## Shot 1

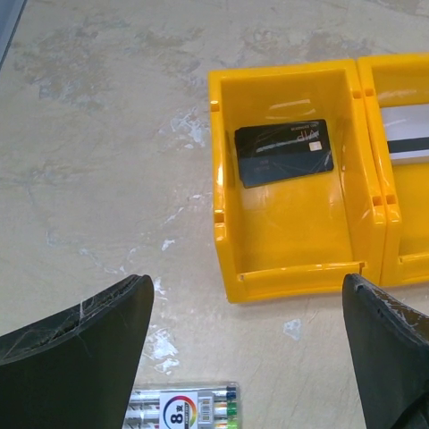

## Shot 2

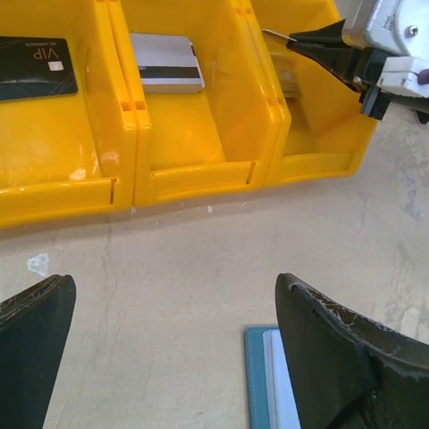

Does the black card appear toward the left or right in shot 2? left
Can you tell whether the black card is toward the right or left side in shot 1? right
